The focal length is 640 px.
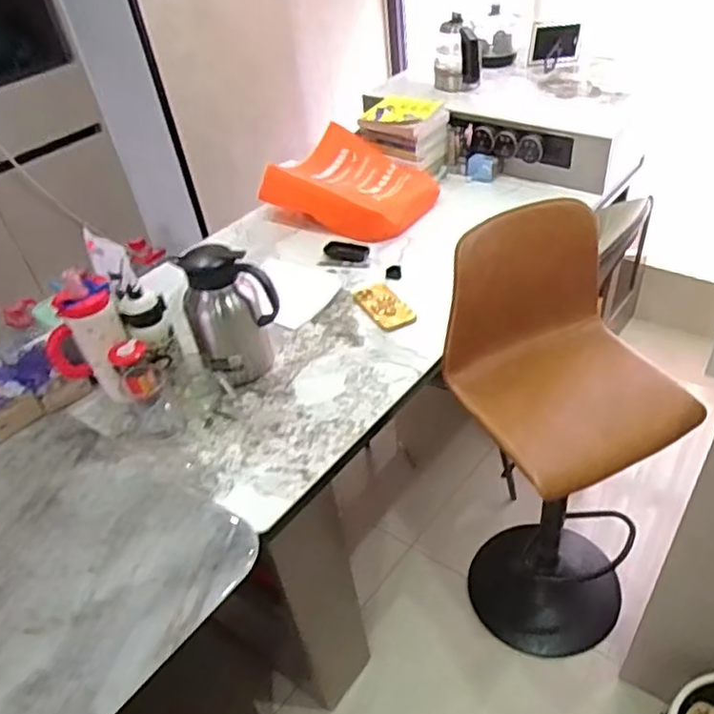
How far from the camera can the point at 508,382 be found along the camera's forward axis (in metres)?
1.28

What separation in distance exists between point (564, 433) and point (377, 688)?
824mm

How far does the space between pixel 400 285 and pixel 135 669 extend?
0.97 m

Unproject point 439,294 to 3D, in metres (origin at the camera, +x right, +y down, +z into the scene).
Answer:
(0.187, -0.132, 1.421)

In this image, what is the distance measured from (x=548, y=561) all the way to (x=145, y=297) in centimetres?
111.8

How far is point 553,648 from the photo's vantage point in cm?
156.1

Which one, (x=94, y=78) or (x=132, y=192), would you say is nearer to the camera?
(x=94, y=78)

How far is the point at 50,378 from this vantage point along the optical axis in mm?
1210

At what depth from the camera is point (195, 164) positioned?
233.5 centimetres

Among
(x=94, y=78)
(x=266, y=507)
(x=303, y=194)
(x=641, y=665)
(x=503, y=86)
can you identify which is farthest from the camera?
(x=94, y=78)

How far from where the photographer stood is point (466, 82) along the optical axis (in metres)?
2.02

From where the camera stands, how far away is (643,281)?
2.48 m

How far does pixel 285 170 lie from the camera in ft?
5.91

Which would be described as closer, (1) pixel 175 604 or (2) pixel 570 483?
(1) pixel 175 604

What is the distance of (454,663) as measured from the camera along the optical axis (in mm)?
1558

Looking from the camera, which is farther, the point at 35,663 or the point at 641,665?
the point at 641,665

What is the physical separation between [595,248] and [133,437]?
96.2cm

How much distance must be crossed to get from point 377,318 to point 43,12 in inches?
65.27

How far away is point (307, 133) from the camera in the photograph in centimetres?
273.0

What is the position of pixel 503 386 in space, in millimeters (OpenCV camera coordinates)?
(299, 64, 1275)

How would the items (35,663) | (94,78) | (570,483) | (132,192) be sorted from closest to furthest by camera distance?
1. (35,663)
2. (570,483)
3. (94,78)
4. (132,192)

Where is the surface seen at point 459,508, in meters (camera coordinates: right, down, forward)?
(0.326, 0.479, 1.943)

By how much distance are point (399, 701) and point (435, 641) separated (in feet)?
0.61
